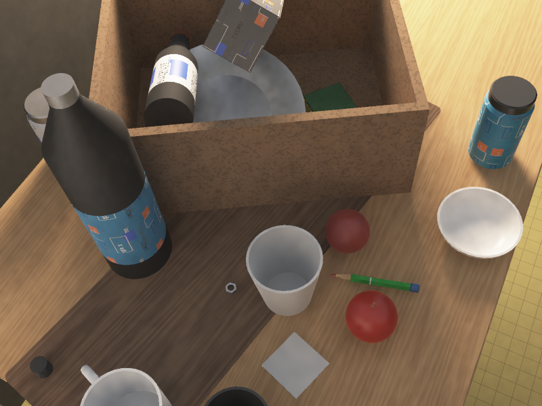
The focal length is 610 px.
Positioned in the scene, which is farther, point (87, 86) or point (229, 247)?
point (87, 86)

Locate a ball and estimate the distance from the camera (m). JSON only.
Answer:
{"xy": [347, 231], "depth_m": 0.753}

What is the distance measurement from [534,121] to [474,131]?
5.05 inches

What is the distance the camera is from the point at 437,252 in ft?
2.595

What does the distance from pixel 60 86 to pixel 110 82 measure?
0.254 m

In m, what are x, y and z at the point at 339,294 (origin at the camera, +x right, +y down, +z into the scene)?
(0.086, 0.115, 0.767)

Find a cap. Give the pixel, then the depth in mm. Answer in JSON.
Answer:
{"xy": [41, 367], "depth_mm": 717}

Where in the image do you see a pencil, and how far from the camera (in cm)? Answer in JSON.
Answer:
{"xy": [379, 282], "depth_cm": 76.2}

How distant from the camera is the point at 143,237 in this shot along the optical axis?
2.388 feet

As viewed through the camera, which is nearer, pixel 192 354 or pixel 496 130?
pixel 192 354

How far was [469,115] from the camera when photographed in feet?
2.992

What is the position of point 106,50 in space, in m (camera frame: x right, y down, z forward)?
(-0.214, -0.199, 0.797)

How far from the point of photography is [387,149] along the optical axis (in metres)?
0.759

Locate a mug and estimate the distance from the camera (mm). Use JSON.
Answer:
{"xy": [122, 389], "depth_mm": 692}

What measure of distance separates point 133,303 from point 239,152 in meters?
0.234

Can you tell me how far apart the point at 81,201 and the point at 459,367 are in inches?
18.24

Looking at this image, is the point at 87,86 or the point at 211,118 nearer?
the point at 211,118

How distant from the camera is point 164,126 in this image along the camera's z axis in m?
0.712

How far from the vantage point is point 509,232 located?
2.580 ft

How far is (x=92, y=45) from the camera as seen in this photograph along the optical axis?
1.349 m

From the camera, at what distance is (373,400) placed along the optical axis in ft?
2.276
